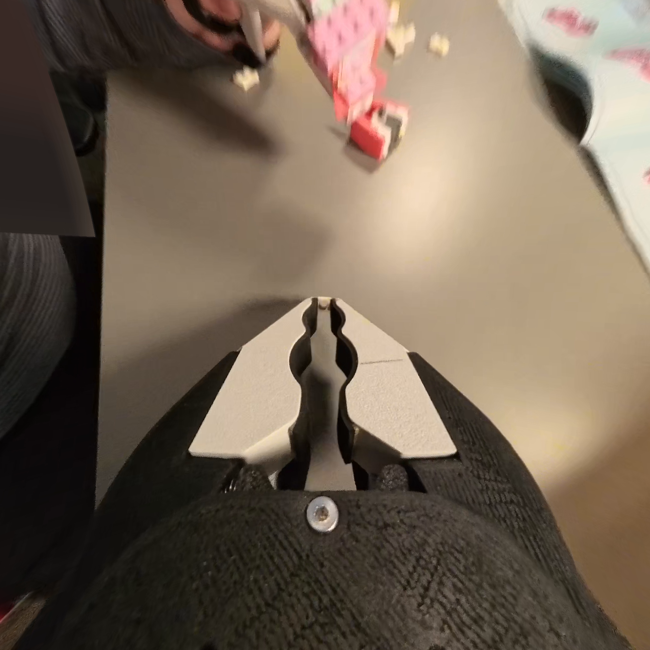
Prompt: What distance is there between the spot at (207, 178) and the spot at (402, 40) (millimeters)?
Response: It's about 214 millimeters.

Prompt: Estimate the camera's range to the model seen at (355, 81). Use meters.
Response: I'd say 0.135 meters.

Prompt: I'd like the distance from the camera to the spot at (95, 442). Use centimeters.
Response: Close to 22.2 centimeters.

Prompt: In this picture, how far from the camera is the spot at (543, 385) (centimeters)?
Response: I'd estimate 15.3 centimeters.

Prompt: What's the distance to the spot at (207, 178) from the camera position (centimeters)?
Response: Close to 20.1 centimeters.

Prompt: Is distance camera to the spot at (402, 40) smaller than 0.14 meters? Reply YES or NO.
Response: NO

